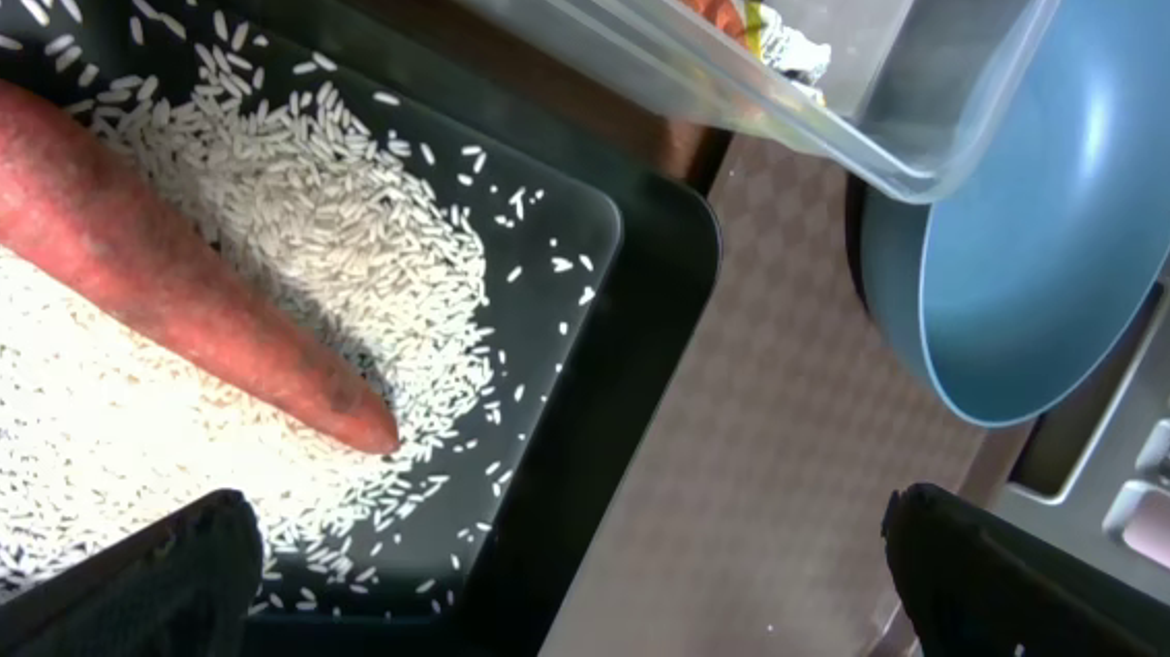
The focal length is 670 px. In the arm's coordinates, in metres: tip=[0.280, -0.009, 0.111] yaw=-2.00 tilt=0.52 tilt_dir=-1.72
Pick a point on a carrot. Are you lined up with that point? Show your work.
Carrot: pixel (17, 168)
Going straight down, the gripper lands at: (366, 291)
Gap right in the image ≈ -0.068 m
Gap up in the image ≈ 0.044 m
Image right, in the arm's axes = (cos(yaw), sin(yaw)) = (cos(-2.00), sin(-2.00)) = (-0.416, -0.909)
Image up, in the arm's axes = (-sin(yaw), cos(yaw)) = (0.909, -0.416)
Move = gap right × image right + gap up × image up = -0.068 × (-0.416, -0.909) + 0.044 × (0.909, -0.416) = (0.068, 0.044) m
Target = tip + move = (0.280, -0.009) + (0.068, 0.044) = (0.348, 0.035) m
Distance to move = √(0.068² + 0.044²) = 0.081 m
Lined up (within 0.02 m)? 0.081 ≥ 0.02, so no
